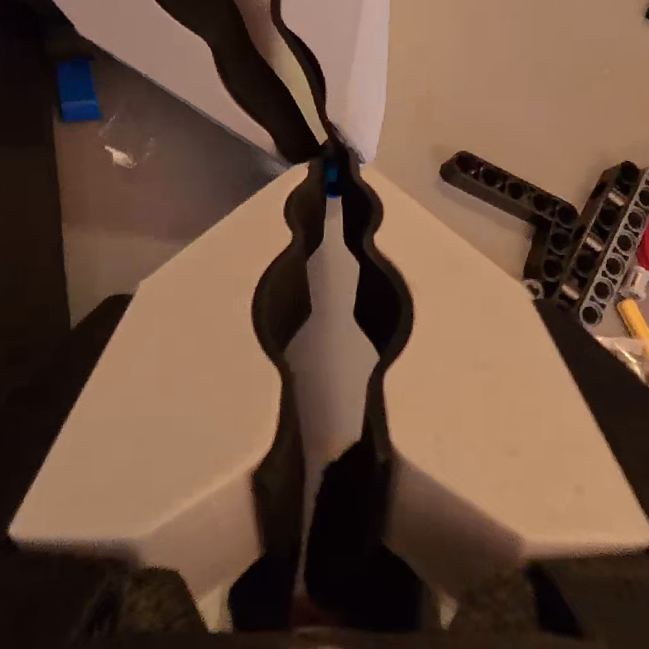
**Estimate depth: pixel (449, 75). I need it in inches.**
7.1

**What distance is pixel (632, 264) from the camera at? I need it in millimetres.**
189

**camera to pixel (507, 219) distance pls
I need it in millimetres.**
181

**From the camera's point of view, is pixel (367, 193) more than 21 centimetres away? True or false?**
false

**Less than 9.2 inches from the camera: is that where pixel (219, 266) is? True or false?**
true

